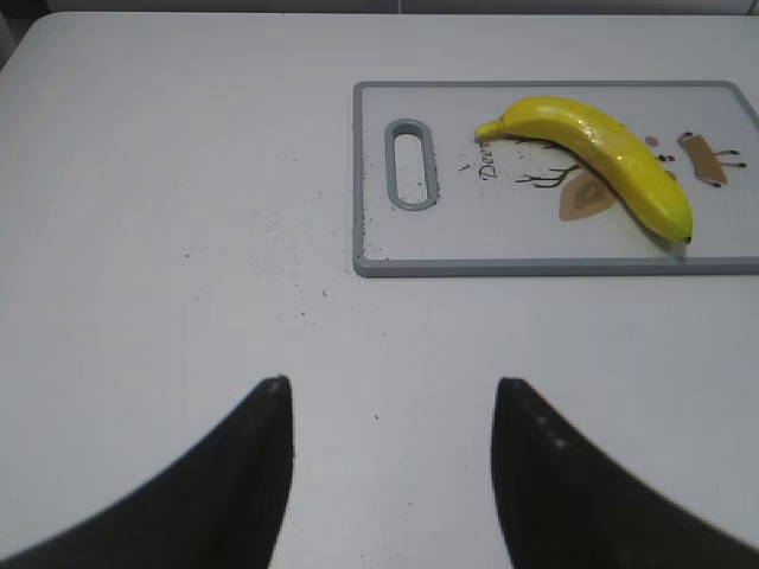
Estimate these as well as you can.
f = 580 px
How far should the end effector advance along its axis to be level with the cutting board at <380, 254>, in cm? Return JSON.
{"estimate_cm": 30.2}

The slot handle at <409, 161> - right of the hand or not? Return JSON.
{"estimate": true}

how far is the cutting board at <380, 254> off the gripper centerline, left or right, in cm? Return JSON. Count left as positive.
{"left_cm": 0.6}

